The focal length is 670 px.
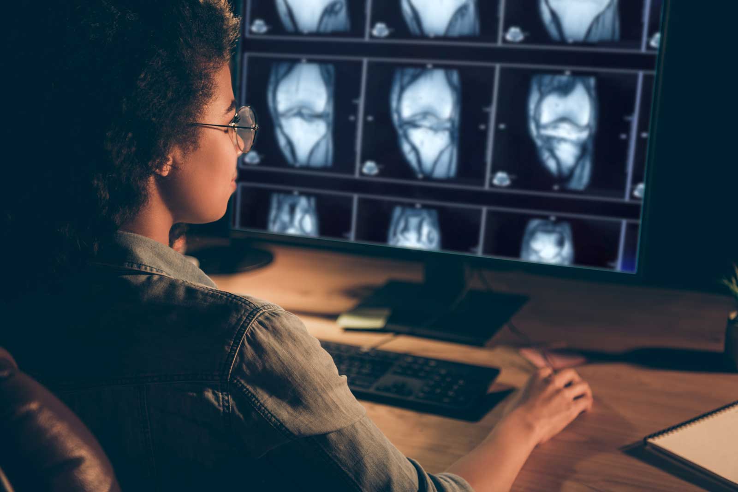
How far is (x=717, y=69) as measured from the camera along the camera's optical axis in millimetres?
1584

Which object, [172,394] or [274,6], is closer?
[172,394]

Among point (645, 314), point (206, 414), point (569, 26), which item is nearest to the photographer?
point (206, 414)

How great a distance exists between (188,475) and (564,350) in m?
0.79

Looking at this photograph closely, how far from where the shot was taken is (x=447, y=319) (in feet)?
4.34

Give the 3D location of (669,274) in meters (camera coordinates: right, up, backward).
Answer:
(0.79, -0.07, -1.78)

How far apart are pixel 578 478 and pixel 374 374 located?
0.35 m

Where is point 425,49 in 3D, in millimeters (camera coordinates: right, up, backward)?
(107, 369, -1264)

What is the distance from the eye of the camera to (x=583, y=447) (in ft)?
2.98

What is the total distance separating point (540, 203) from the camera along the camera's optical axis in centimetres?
125

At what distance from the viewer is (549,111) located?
1217 mm

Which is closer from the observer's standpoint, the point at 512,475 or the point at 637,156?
the point at 512,475

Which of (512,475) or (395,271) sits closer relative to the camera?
(512,475)

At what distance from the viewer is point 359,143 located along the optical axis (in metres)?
1.34

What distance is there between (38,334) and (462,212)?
0.84 metres

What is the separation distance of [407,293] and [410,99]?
0.42 m

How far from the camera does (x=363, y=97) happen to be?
4.33 feet

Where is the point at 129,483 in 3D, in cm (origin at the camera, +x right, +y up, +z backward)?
(-23, -22, -64)

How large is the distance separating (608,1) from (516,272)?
742mm

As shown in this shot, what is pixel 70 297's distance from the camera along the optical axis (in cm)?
67

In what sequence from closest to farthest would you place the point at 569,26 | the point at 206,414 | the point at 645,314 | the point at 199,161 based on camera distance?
the point at 206,414
the point at 199,161
the point at 569,26
the point at 645,314

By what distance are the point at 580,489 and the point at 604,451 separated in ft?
0.36

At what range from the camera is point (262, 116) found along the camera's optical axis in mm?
1405
